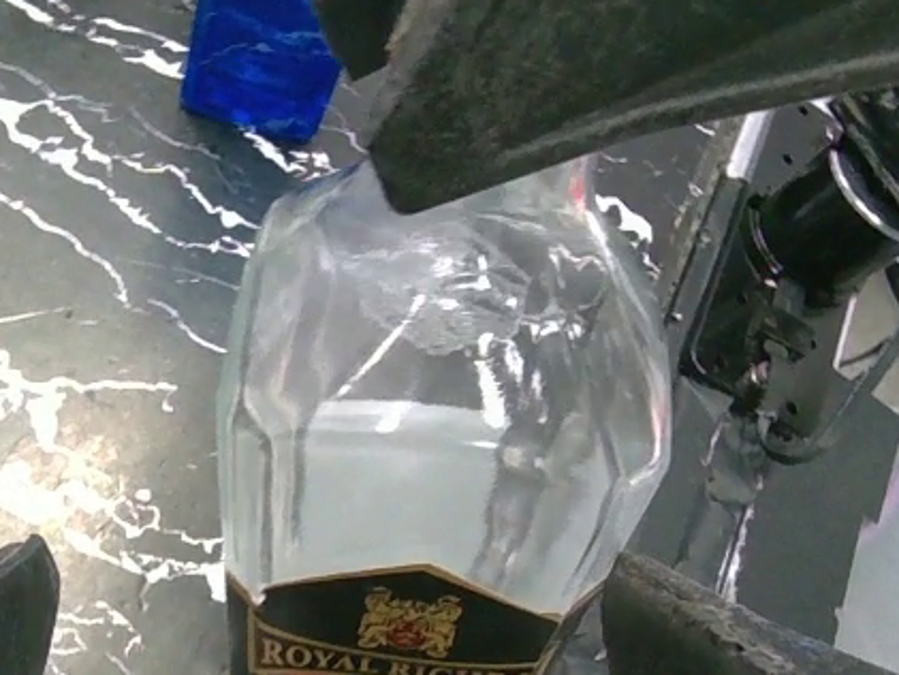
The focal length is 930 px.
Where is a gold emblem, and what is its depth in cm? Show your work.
Location: (406, 622)
Edge pixels: (365, 617), (454, 628)
Size in pixels = √((454 - 365)² + (628 - 617)²) = 90 px
True size ≈ 1.4 cm
Distance = focal length × true size / size in pixels = 930 × 1.4 / 90 = 14.5 cm
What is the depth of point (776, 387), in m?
0.420
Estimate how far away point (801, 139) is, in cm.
48.1
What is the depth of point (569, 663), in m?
0.355
